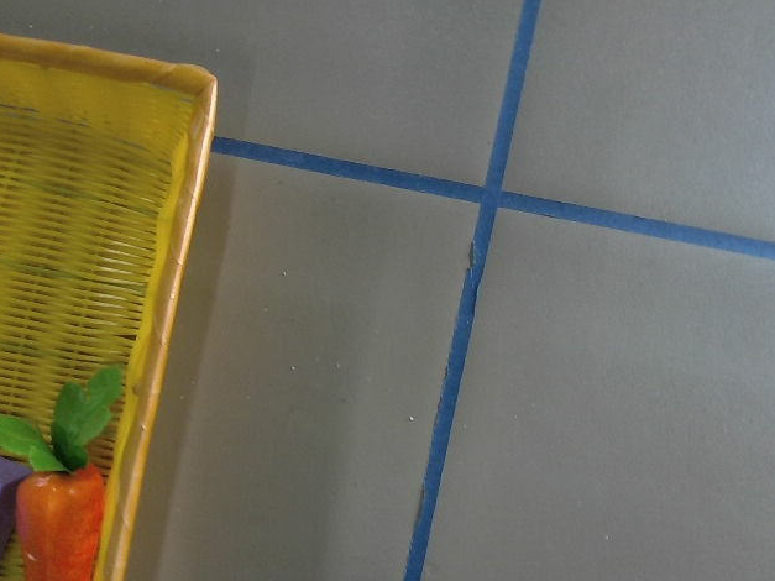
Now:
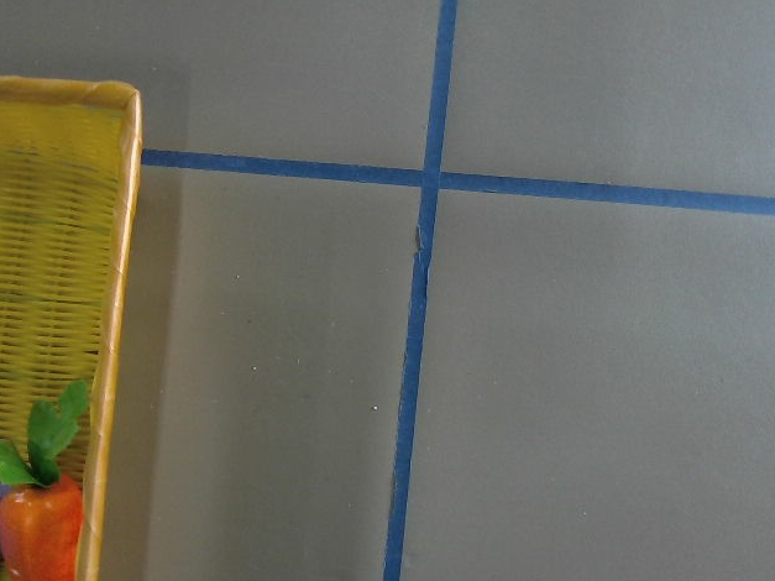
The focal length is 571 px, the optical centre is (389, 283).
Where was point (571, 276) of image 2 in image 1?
[619, 307]
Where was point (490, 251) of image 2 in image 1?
[541, 275]
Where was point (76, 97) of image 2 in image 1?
[148, 75]
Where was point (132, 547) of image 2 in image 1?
[149, 538]
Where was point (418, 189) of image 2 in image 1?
[477, 205]
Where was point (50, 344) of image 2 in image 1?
[81, 324]
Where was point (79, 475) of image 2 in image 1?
[103, 462]
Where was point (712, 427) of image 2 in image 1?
[736, 466]
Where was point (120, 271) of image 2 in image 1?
[180, 262]
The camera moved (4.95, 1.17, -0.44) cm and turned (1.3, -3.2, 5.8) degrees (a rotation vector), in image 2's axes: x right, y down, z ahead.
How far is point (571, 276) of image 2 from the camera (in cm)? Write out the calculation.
Same point in image 1: (619, 307)
Lens distortion: small
With the camera's turn undone = (619, 307) rotated by (-1.3, 3.2, -5.8) degrees = (659, 295)
Shift in x = 659 − 571 = 88 px
Pixels from centre = 659 − 389 = 270 px
Depth = (focal length × move right − pixels from centre × move ahead) ÷ shift = (571 × 4.95 − 270 × (-0.44)) ÷ 88 = (2826.45 − (-118.8)) ÷ 88 = 2945.25 ÷ 88 = 33.5 cm
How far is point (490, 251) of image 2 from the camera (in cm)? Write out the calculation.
Same point in image 1: (541, 275)
Lens distortion: small
With the camera's turn undone = (541, 275) rotated by (-1.3, 3.2, -5.8) degrees = (575, 271)
Shift in x = 575 − 490 = 85 px
Pixels from centre = 575 − 389 = 186 px
Depth = (focal length × move right − pixels from centre × move ahead) ÷ shift = (571 × 4.95 − 186 × (-0.44)) ÷ 85 = (2826.45 − (-81.84)) ÷ 85 = 2908.29 ÷ 85 = 34.2 cm
